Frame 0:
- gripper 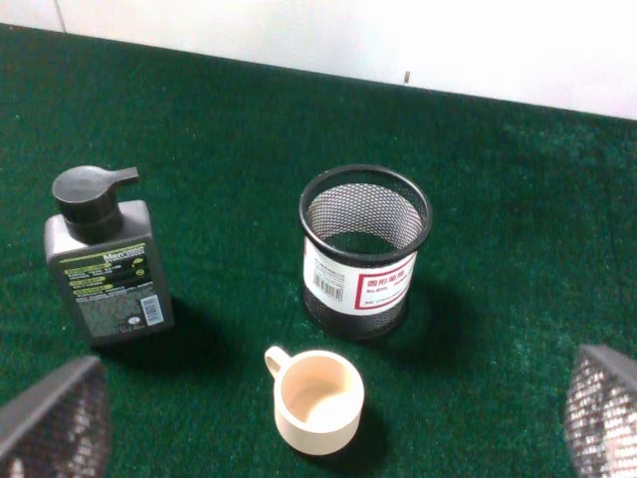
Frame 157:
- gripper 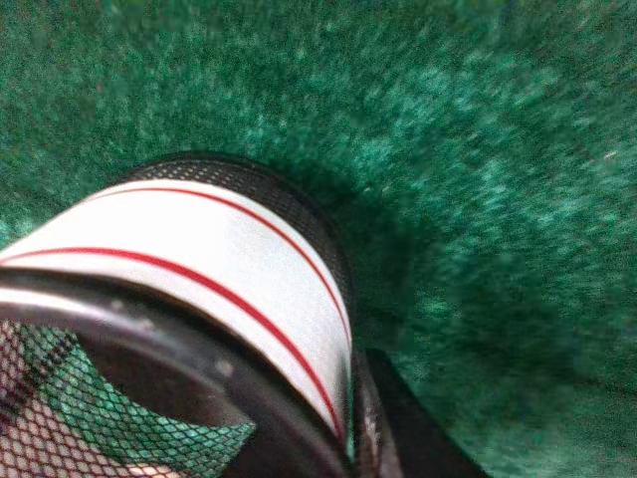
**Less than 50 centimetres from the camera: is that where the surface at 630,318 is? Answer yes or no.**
Yes

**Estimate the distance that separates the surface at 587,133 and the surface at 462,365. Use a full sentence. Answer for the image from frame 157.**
The 3D distance between the surface at 587,133 and the surface at 462,365 comes to 8.9 centimetres.

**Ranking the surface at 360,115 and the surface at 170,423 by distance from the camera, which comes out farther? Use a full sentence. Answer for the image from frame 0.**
Of the surface at 360,115 and the surface at 170,423, the more remote from the camera is the surface at 360,115.

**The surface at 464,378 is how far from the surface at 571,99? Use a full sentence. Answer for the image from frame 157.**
The direct distance between the surface at 571,99 and the surface at 464,378 works out to 10.3 centimetres.

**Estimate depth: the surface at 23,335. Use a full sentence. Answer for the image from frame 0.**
The depth of the surface at 23,335 is 44.0 centimetres.

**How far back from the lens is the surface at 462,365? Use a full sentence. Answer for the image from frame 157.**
Judging by eye, the surface at 462,365 is 21.8 centimetres from the camera.

